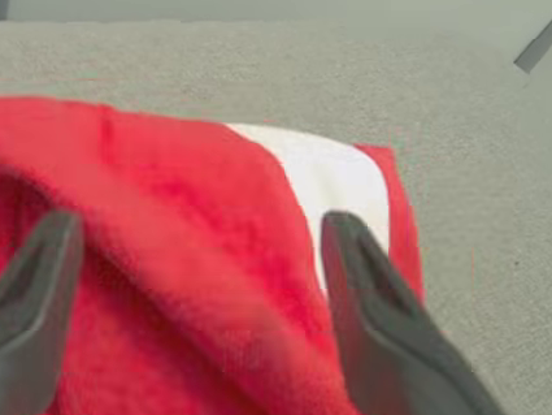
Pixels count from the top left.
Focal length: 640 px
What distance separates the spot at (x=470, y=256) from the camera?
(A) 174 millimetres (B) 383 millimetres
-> B
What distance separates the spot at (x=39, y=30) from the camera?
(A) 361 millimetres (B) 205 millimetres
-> A
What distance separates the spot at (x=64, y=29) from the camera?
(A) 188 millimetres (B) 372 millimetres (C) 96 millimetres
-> B
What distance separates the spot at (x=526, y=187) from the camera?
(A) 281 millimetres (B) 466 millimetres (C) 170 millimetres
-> B
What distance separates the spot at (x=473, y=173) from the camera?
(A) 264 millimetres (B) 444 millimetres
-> B
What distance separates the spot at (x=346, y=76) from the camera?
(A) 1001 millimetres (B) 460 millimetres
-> B
